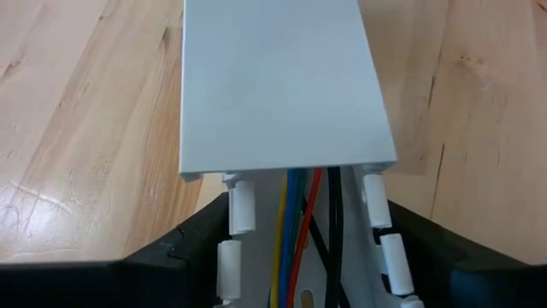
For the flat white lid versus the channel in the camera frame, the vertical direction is up.
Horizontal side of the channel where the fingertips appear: right
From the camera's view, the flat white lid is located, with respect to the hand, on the left.
